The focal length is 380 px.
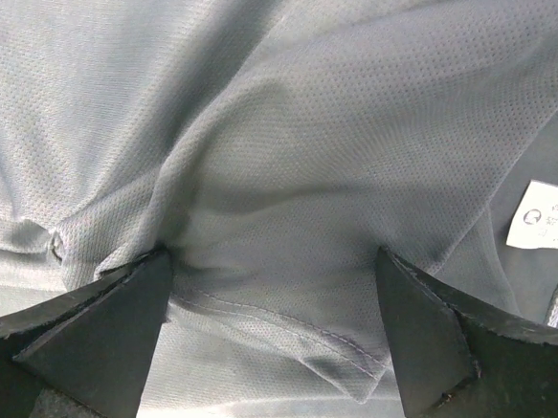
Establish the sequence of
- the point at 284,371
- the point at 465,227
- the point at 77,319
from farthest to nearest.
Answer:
the point at 284,371 > the point at 465,227 > the point at 77,319

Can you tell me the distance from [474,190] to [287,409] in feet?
0.44

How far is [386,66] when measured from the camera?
0.11m

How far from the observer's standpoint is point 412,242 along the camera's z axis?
0.14 meters

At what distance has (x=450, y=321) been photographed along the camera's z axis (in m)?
0.08

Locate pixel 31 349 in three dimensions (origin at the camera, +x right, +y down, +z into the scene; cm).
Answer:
(-4.5, 2.6, 6.9)

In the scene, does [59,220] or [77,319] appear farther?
[59,220]

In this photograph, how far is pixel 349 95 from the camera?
11.0 cm

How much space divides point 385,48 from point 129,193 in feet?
0.31

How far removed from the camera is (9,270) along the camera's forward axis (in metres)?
0.15

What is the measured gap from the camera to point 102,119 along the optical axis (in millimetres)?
124

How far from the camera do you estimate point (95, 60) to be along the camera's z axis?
0.395 feet

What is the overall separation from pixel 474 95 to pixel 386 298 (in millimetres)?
72

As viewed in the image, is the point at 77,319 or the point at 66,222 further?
the point at 66,222

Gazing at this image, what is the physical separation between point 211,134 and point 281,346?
0.09 meters

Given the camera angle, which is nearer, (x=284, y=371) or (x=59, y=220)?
(x=59, y=220)

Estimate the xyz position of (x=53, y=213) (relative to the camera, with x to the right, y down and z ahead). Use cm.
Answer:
(-8.0, 0.2, 13.4)

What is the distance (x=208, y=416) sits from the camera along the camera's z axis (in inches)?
7.45

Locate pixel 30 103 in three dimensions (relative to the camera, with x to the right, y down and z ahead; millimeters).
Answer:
(-82, -35, 125)

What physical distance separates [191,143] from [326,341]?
0.302 feet

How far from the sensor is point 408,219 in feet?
0.44

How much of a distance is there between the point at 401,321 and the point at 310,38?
0.294 feet

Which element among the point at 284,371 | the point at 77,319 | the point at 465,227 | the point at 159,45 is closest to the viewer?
the point at 77,319
